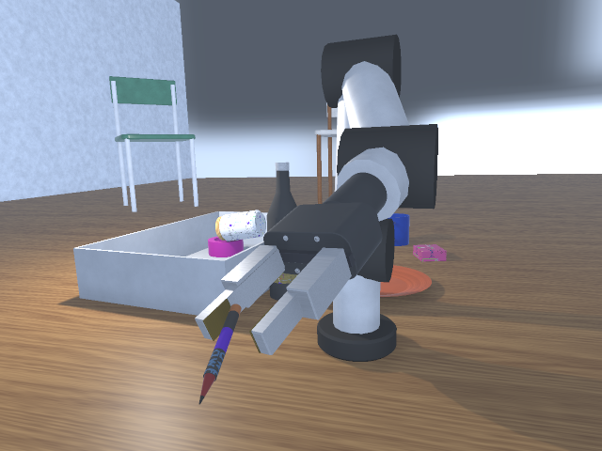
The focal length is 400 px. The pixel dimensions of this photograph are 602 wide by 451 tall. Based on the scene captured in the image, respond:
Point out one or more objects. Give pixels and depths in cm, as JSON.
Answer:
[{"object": "box", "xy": [429, 253], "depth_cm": 115.1}, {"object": "pen", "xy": [220, 349], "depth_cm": 26.4}, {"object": "jar", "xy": [241, 225], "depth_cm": 119.6}]

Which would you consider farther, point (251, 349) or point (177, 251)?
point (177, 251)

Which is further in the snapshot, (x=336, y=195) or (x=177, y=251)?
(x=177, y=251)

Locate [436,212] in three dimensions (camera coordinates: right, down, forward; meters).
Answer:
(0.707, -0.066, 2.061)

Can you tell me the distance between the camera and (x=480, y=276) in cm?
100.6

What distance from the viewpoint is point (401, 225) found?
1.343 metres

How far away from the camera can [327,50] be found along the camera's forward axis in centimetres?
61.3

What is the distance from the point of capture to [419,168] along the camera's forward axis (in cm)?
43.3

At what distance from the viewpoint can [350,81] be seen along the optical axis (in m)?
0.579

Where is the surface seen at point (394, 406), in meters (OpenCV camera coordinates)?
(0.119, 0.229, 0.502)

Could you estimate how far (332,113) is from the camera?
2.744m

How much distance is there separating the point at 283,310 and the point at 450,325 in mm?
553

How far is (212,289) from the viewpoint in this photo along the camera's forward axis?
0.782 meters

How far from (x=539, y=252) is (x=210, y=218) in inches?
42.38

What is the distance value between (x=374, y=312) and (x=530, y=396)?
230 millimetres

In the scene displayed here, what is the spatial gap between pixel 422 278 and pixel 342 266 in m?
0.694

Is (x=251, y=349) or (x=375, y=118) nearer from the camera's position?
(x=375, y=118)

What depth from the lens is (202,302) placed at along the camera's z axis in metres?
0.796
